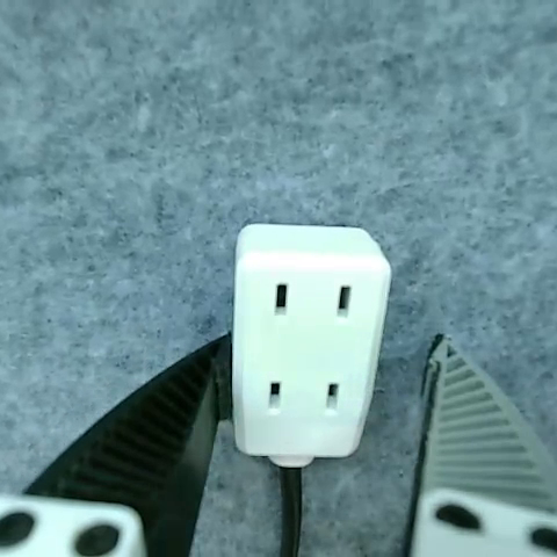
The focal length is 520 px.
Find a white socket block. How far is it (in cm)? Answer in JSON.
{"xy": [310, 283], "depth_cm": 10.0}
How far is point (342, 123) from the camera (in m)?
0.110
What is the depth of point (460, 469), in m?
0.082
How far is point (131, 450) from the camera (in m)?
0.091
